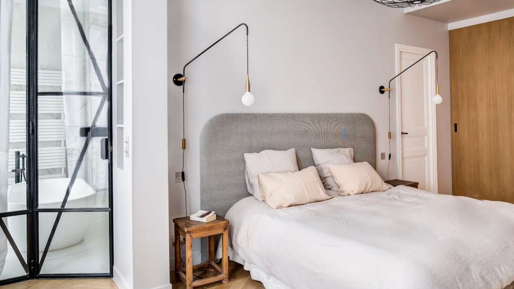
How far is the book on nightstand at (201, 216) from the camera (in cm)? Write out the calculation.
Opposite edges: (190, 215), (216, 218)
Real span ≈ 19.3 cm
Span in the image = sqrt((216 - 190)^2 + (218 - 215)^2) = 26 px
Focal length ≈ 400 px
Distance from the camera = focal length * real span / span in the image = 400 * 19.3 / 26 = 296.9 cm
